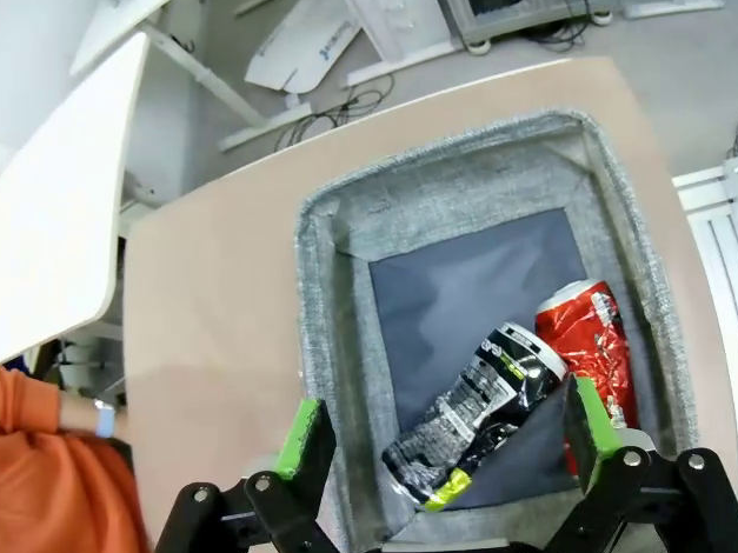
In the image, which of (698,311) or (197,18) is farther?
(197,18)

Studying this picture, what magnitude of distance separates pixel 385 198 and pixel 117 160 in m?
0.500

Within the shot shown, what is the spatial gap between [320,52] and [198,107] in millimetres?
748

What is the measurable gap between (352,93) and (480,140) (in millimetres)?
1385

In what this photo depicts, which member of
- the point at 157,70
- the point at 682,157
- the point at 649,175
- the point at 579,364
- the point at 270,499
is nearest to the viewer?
the point at 270,499

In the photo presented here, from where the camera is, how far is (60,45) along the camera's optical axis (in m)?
1.123

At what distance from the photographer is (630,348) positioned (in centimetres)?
25.4

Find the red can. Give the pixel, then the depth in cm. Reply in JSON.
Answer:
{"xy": [598, 347], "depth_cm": 23.4}

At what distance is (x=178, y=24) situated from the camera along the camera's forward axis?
191.7 centimetres

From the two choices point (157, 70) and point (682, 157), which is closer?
point (682, 157)

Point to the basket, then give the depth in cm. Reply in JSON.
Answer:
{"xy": [326, 248], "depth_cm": 30.9}

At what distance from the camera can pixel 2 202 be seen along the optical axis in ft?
2.743

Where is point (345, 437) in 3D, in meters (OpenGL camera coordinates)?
(-0.016, -0.107, -0.271)

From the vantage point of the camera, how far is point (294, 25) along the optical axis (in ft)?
5.441

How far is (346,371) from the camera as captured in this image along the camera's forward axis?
30.0 centimetres

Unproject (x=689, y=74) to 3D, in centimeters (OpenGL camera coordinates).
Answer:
(106.0, 67.5, -100.9)

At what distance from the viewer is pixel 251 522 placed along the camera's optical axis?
9.0cm

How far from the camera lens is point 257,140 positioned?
1679 millimetres

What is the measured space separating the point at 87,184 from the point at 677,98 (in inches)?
61.87
